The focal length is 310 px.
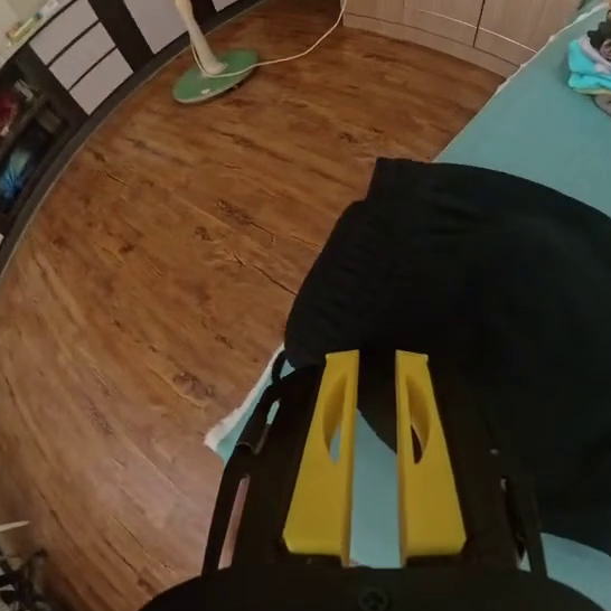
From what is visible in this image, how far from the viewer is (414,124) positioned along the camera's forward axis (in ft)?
3.033

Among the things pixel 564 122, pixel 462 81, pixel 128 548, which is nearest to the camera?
pixel 564 122

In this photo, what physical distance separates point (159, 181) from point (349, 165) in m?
0.691

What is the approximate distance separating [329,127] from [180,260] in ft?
2.078

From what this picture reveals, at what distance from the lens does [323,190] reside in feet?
2.964

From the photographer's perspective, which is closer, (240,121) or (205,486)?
(205,486)

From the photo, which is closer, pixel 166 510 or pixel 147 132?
pixel 166 510

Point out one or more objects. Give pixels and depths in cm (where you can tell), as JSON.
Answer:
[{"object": "wooden floor", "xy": [175, 237], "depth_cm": 98.2}, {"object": "black pants", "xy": [555, 338]}, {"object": "teal floral bedspread", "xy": [555, 137], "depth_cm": 29.0}]

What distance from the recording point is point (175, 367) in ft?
2.771

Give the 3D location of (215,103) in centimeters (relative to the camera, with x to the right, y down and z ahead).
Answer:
(-40.7, -83.4, 118.0)

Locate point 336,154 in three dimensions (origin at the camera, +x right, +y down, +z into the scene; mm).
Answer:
(77, -471, 940)

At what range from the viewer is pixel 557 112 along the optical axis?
0.994ft

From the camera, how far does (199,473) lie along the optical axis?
741 mm

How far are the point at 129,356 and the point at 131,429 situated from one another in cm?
21.3

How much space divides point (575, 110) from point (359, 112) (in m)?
0.803

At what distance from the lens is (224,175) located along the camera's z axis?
1016mm

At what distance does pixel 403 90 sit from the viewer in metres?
0.993

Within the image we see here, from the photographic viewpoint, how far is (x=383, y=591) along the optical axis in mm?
39
